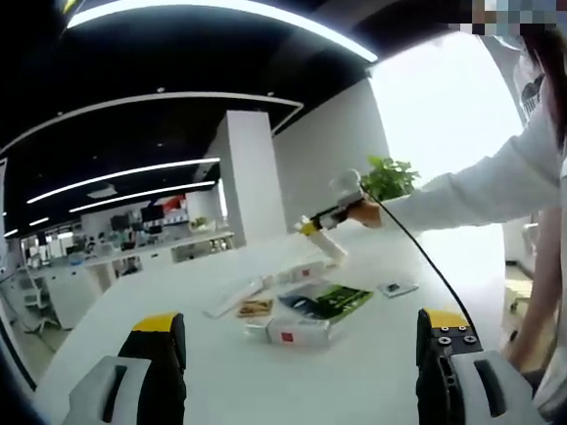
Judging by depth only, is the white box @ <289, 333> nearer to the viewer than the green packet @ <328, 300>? Yes.
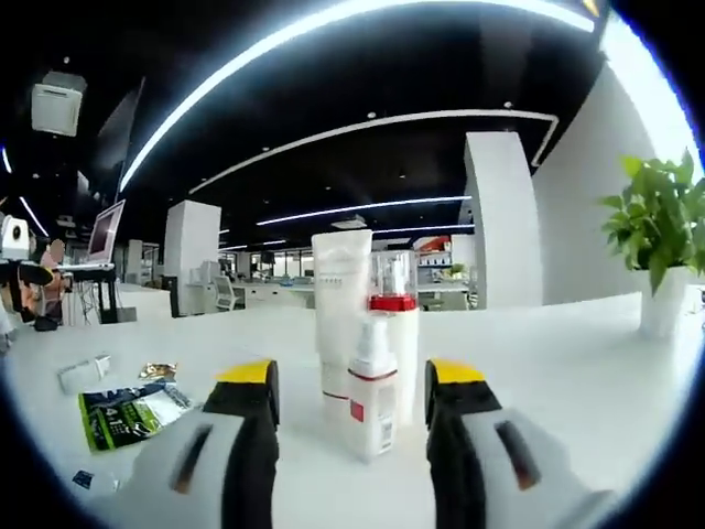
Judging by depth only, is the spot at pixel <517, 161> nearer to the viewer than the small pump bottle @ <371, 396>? No.
